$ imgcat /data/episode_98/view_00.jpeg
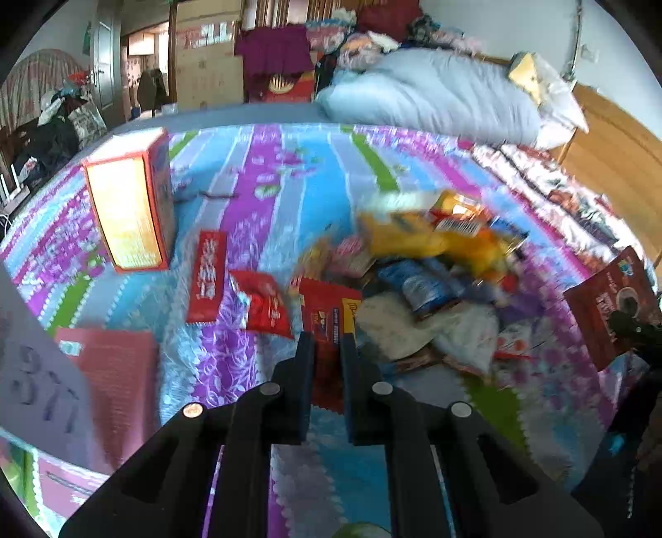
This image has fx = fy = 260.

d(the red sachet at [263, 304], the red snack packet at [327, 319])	8.1 centimetres
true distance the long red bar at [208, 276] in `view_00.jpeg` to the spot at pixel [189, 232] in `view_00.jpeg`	8.7 centimetres
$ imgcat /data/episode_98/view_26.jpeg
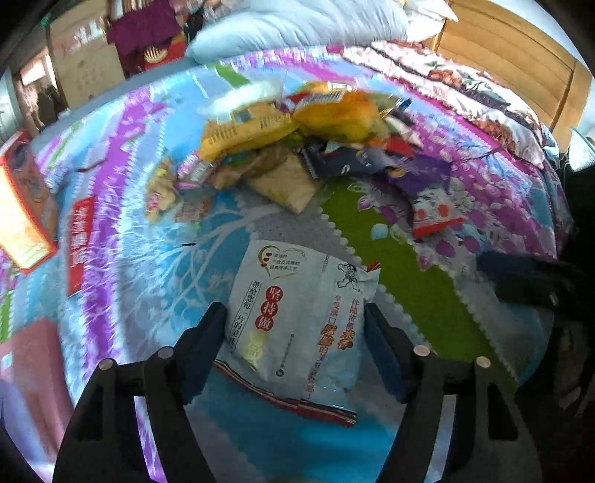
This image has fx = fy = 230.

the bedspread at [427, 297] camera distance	13.6 centimetres
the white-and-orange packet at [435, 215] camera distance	16.1 centimetres
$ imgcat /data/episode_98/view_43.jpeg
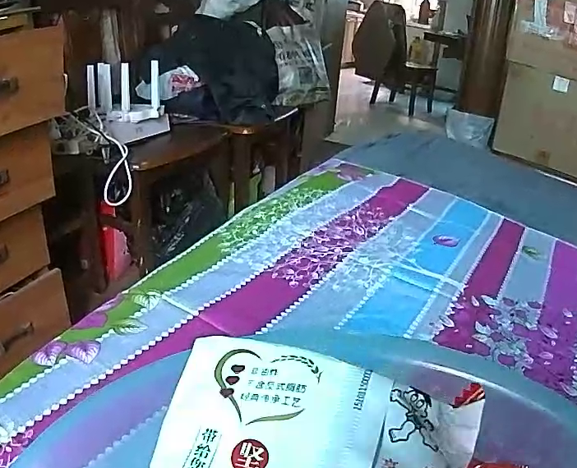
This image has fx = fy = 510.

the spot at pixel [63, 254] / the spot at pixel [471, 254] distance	115.8 centimetres
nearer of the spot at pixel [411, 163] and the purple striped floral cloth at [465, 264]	the purple striped floral cloth at [465, 264]
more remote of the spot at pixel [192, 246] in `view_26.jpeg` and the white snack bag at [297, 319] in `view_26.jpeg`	the spot at pixel [192, 246] in `view_26.jpeg`
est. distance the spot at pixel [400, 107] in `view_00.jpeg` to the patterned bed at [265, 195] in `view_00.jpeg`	63.6 centimetres
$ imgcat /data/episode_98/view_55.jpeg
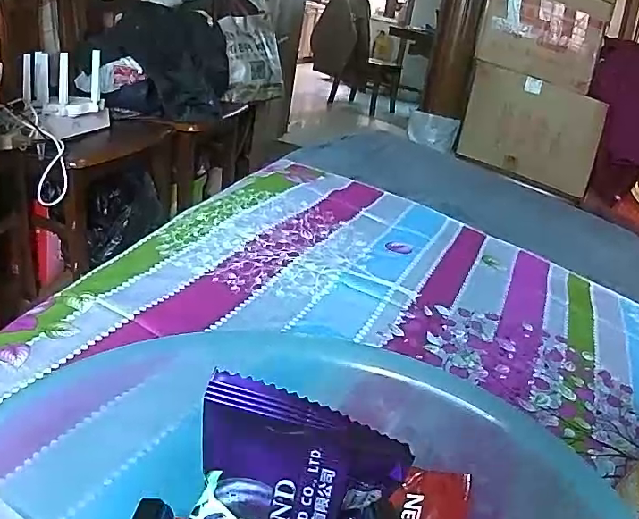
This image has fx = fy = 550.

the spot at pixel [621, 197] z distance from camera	159.0 centimetres
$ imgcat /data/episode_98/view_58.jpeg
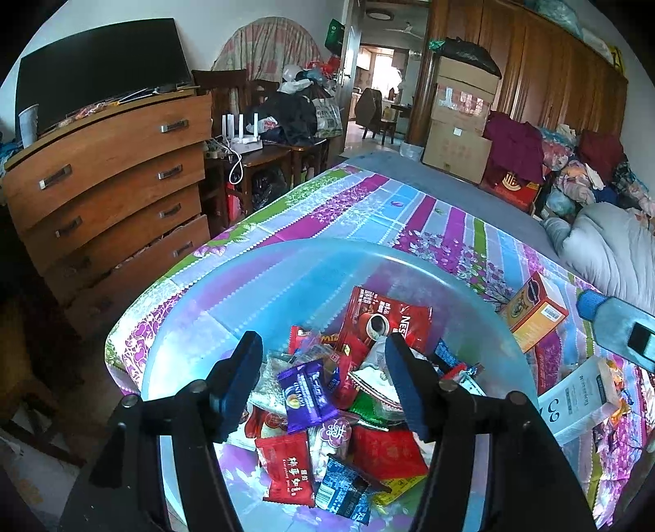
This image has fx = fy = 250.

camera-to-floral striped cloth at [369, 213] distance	63.2 centimetres
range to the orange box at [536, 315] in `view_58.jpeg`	29.6 centimetres
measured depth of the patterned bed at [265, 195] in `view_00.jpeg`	35.5 centimetres
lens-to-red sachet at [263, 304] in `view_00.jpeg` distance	20.0 centimetres
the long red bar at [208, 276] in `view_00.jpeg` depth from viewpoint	22.8 centimetres
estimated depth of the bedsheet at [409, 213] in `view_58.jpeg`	67.8 centimetres
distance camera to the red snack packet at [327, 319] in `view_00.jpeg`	13.8 centimetres
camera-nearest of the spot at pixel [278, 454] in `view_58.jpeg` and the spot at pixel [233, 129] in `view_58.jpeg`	the spot at pixel [278, 454] in `view_58.jpeg`
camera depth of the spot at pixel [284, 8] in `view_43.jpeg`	194.3 centimetres
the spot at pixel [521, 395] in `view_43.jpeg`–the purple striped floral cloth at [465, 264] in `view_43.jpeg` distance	41.5 centimetres
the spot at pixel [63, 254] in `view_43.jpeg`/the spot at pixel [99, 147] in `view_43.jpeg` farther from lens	the spot at pixel [63, 254] in `view_43.jpeg`
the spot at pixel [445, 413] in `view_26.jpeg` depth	9.2 centimetres
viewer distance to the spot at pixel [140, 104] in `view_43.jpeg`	140.0 centimetres
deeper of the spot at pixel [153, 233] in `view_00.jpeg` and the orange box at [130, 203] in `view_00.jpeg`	the spot at pixel [153, 233] in `view_00.jpeg`
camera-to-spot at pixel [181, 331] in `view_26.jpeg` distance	12.2 centimetres
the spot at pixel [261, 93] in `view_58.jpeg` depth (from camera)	143.1 centimetres
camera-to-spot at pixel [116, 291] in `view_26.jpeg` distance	12.8 centimetres
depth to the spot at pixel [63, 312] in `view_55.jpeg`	48.7 centimetres
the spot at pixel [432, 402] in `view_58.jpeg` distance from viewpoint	6.9 centimetres
